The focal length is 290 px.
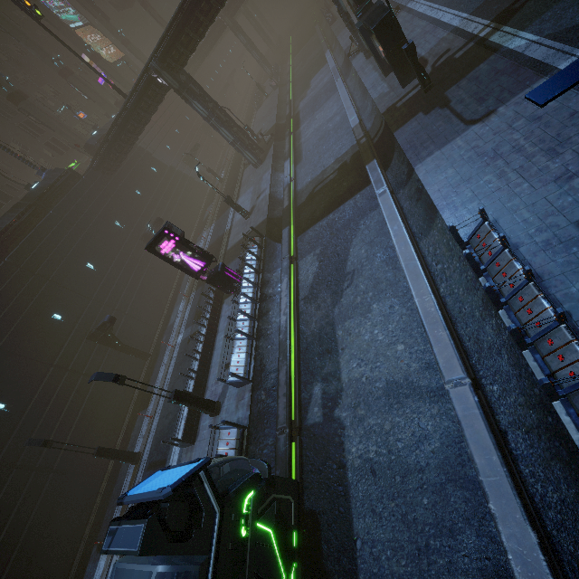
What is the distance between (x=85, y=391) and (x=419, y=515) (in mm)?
22473

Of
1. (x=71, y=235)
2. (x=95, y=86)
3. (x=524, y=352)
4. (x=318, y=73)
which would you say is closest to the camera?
(x=524, y=352)

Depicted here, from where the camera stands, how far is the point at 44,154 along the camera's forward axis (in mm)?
38688

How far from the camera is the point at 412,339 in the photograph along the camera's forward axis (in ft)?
33.4

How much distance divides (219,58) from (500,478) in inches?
3768

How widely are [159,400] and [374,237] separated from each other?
1719cm

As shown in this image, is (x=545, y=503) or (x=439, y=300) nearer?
(x=545, y=503)

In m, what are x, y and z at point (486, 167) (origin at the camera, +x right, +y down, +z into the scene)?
(6.99, -4.32, 10.29)

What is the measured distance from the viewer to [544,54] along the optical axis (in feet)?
36.1

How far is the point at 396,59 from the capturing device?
637 inches

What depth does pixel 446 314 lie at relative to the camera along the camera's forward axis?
9602 mm

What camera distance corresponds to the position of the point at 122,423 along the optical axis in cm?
2192

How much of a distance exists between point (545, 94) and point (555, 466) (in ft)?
23.6

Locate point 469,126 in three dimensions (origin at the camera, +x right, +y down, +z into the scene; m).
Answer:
(7.40, -6.69, 11.87)

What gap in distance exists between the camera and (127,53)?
262ft

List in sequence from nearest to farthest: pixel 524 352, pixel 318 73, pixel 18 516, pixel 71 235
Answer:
pixel 524 352, pixel 18 516, pixel 71 235, pixel 318 73

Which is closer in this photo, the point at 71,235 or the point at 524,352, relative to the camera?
the point at 524,352

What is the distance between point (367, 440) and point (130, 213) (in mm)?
32281

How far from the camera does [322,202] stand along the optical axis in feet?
64.2

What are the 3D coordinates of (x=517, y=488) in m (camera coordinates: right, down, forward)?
(4.84, 4.22, 6.16)

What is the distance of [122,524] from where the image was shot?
661 cm

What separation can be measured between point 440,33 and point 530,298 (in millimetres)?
19306

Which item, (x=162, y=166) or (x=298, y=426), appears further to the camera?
(x=162, y=166)
